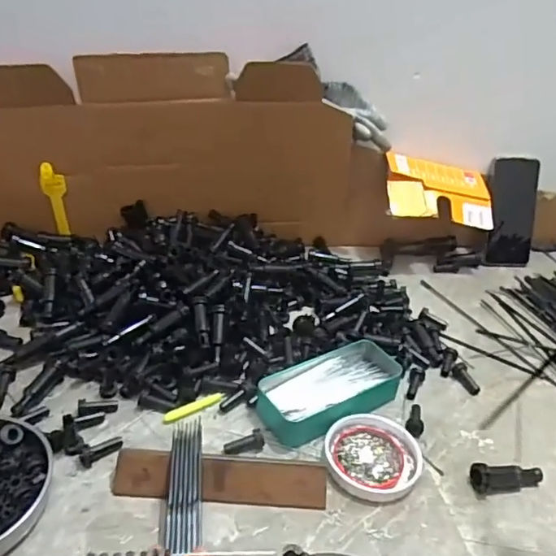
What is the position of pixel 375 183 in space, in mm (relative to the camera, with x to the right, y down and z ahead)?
(146, -141, 808)

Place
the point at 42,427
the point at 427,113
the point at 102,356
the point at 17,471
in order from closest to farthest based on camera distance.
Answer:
the point at 17,471, the point at 42,427, the point at 102,356, the point at 427,113

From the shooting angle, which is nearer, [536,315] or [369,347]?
[369,347]

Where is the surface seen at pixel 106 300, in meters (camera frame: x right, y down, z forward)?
(-0.200, 0.026, 0.635)

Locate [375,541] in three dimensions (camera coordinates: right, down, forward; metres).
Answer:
(0.080, 0.218, 0.448)

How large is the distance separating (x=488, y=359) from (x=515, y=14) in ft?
2.24

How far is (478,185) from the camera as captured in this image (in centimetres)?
84.1

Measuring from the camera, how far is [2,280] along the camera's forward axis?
27.73 inches

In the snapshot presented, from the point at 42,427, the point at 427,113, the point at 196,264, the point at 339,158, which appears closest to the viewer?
the point at 42,427

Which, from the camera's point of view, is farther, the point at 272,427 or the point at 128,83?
the point at 128,83

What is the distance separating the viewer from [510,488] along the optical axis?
50.3 cm

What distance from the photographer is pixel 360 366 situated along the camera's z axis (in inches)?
24.05

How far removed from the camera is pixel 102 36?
3.088 feet

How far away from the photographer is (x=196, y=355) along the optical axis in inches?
23.29

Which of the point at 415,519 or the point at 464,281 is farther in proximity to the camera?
the point at 464,281

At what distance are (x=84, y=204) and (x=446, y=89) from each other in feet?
2.40

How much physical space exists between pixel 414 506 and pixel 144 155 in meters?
0.58

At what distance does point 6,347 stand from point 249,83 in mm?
440

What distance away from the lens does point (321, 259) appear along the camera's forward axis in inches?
32.27

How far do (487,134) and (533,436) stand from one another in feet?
2.25

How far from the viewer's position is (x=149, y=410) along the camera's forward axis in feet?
1.81

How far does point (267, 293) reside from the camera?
71.0cm

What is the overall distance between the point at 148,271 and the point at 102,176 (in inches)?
7.63
